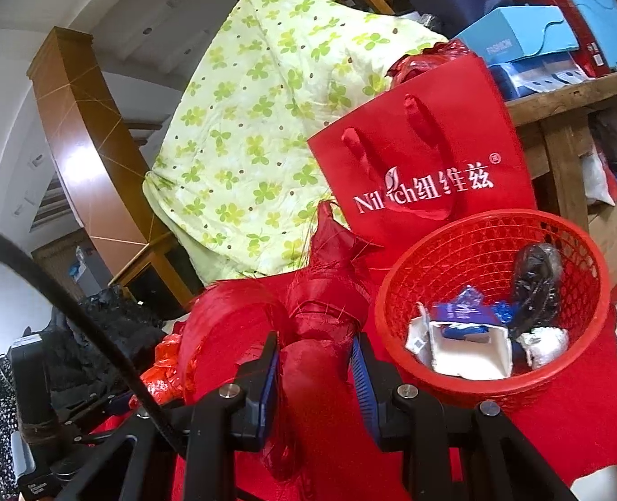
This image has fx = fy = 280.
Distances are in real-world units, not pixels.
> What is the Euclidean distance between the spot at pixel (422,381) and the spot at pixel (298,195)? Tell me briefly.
Looks like 105.9 centimetres.
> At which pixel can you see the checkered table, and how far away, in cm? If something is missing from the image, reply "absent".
absent
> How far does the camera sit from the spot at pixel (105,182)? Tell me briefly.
It's 108.5 centimetres away.
